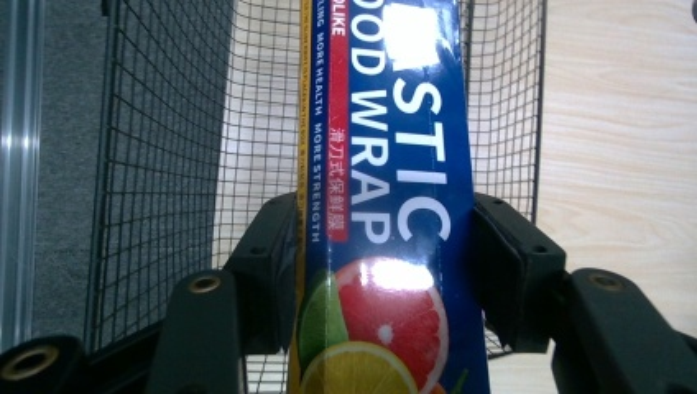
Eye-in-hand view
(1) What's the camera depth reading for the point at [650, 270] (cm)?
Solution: 40.9
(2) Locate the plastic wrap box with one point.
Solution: [387, 206]
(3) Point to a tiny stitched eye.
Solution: No tiny stitched eye visible
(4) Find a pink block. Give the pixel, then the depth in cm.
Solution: Not found
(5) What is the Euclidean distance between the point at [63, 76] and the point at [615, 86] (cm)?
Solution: 117.9
